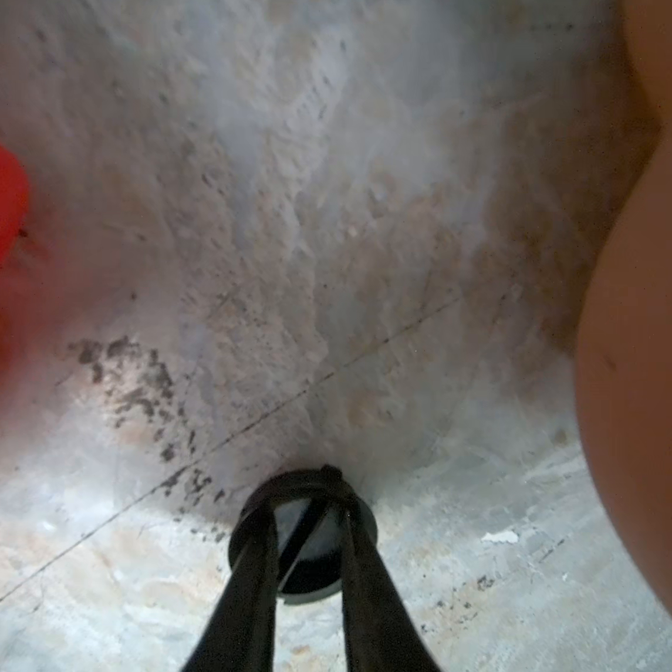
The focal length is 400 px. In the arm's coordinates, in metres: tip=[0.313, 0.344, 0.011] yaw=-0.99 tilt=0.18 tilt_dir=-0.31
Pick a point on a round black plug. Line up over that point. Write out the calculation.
Round black plug: at (299, 568)
Where the gripper would land: (302, 539)
Gap right in the image ≈ -0.001 m
Gap up in the image ≈ -0.009 m
Image right, in the arm's axes = (cos(yaw), sin(yaw)) = (cos(-0.99), sin(-0.99)) = (0.549, -0.836)
Image up, in the arm's axes = (-sin(yaw), cos(yaw)) = (0.836, 0.549)
Move = gap right × image right + gap up × image up = -0.001 × (0.549, -0.836) + (-0.009) × (0.836, 0.549) = (-0.008, -0.004) m
Goal = tip + move = (0.313, 0.344) + (-0.008, -0.004) = (0.305, 0.340) m
Length of the move = √((-0.008)² + (-0.004)²) = 0.009 m
Lined up before moving (within 0.02 m)? 0.009 < 0.02, so yes
